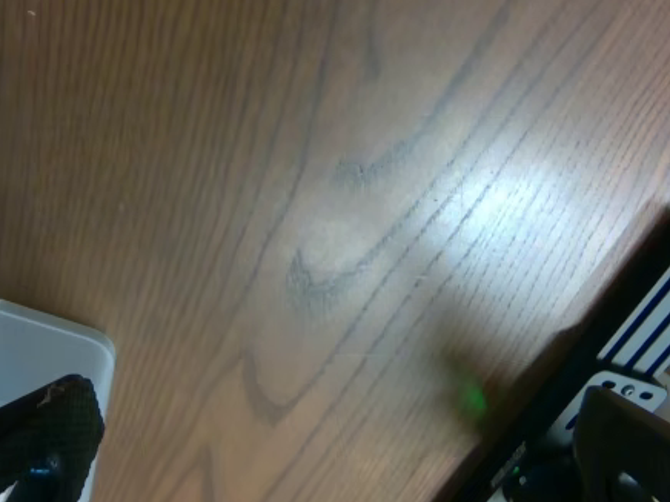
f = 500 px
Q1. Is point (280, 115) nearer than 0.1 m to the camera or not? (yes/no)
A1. no

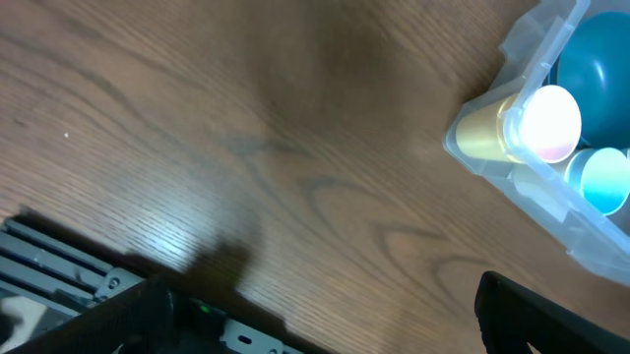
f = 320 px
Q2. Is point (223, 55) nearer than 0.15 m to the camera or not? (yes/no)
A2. no

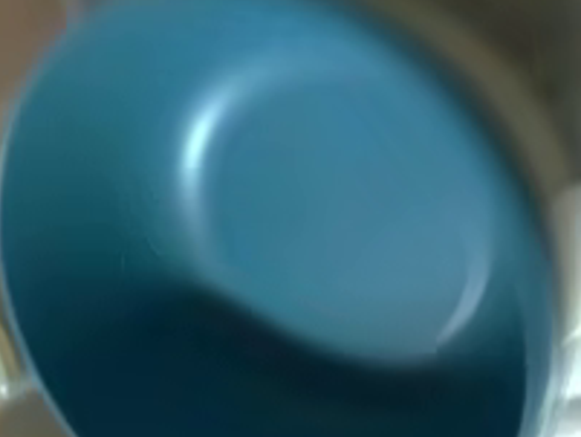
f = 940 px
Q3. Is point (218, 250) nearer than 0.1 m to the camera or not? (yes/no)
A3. no

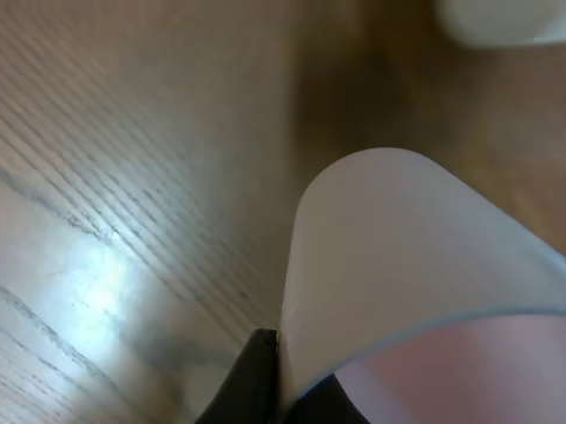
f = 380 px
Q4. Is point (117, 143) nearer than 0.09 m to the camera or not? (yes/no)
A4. no

